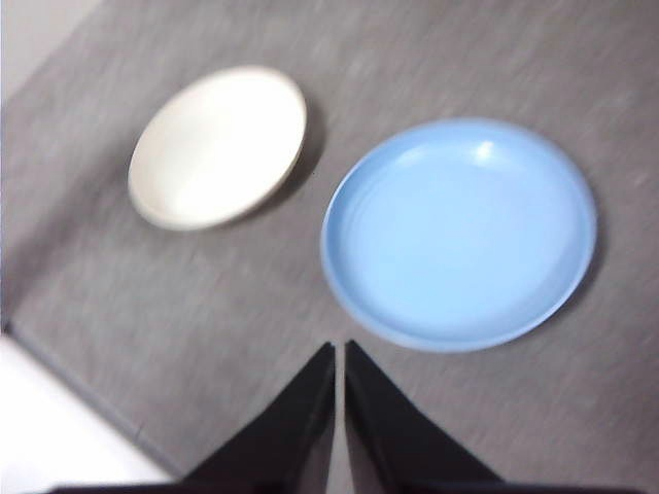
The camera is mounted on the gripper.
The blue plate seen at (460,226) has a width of 0.20 meters.
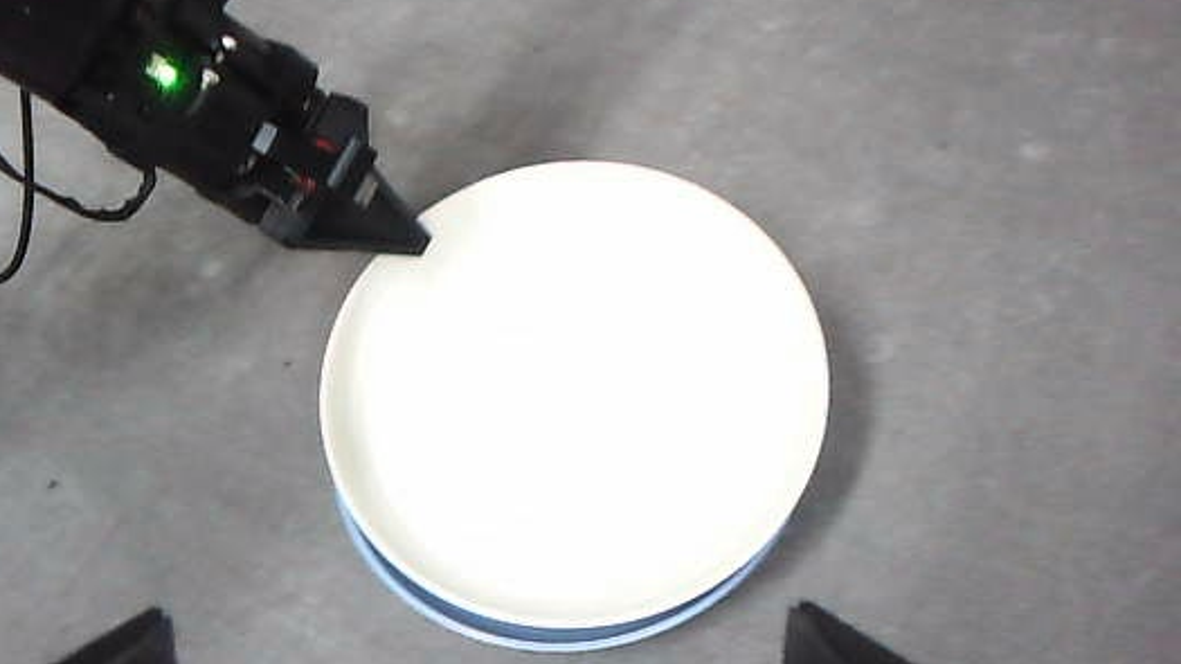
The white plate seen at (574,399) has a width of 0.21 meters.
